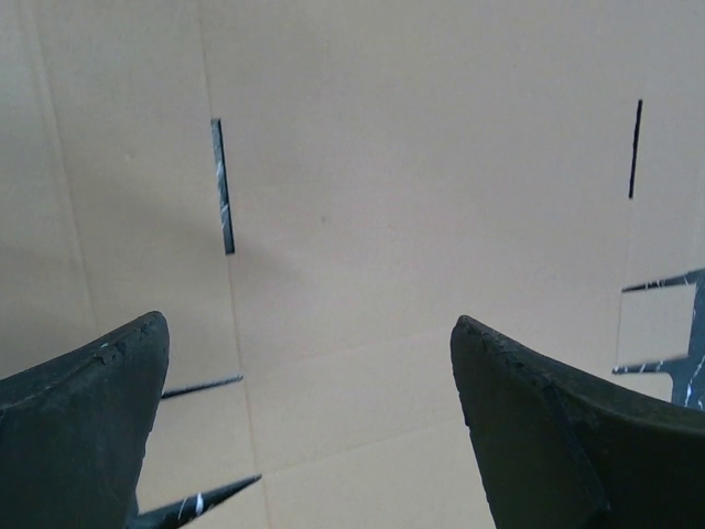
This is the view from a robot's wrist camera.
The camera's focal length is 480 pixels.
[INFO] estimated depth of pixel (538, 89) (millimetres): 273
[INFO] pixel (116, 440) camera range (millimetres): 107
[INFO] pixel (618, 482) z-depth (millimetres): 71
